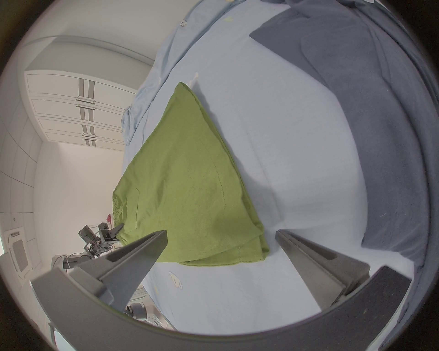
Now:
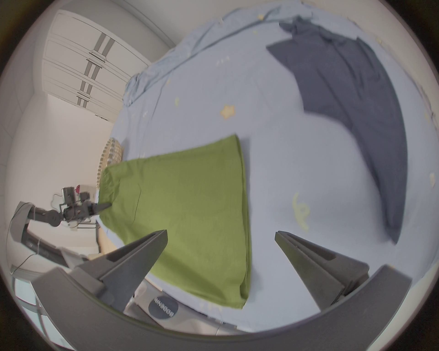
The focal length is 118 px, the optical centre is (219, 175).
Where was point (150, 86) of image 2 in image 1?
[138, 123]
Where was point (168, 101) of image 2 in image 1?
hidden
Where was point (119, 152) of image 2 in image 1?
hidden
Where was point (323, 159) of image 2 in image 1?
out of view
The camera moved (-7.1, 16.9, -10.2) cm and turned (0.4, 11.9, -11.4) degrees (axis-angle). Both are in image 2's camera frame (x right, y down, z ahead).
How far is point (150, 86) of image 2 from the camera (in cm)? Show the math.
Same point in image 1: (138, 123)
Lens distortion: too large to triangulate
Depth by eye ≈ 57.4 cm
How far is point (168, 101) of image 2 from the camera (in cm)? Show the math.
Same point in image 1: hidden, so can't triangulate
Depth by eye ≈ 37.6 cm
